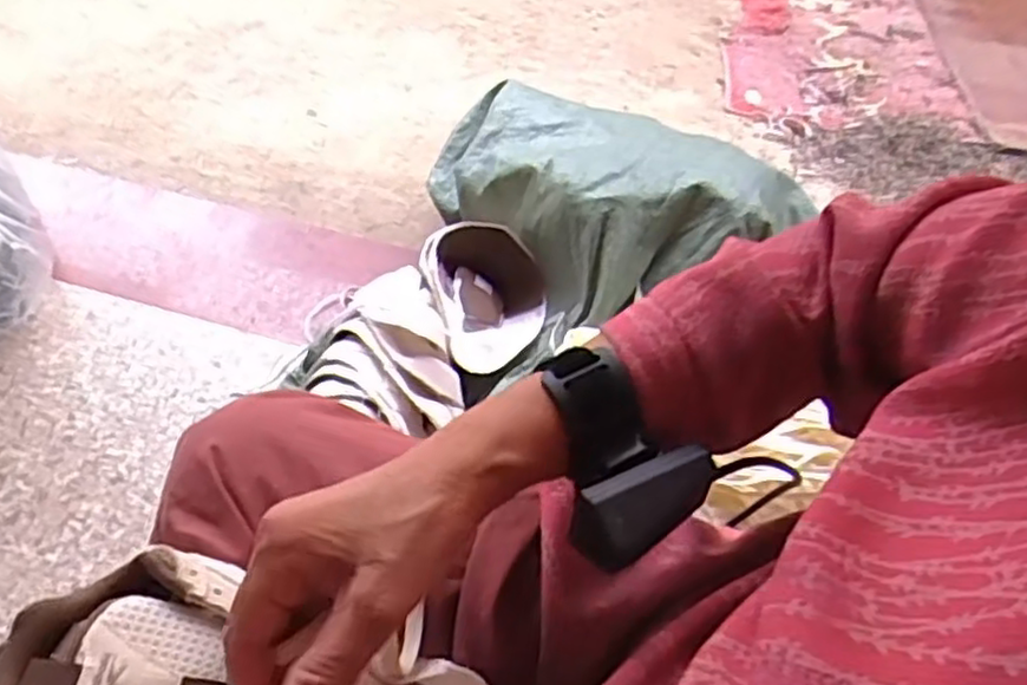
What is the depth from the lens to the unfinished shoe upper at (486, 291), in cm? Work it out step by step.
Edge pixels: (481, 222), (481, 375)
Real size across the line of sight ≈ 18.6 cm
Size in the image = 375 - 222 = 153 px
Focal length ≈ 810 px
Depth = focal length · real size / size in the image = 810 · 18.6 / 153 = 98.5 cm
